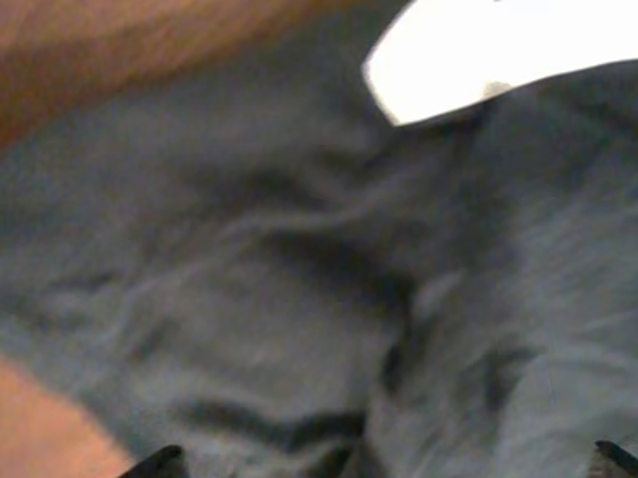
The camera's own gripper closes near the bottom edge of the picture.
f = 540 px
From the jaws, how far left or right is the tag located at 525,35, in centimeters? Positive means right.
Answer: 2.4
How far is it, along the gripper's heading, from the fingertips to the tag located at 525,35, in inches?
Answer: 1.4
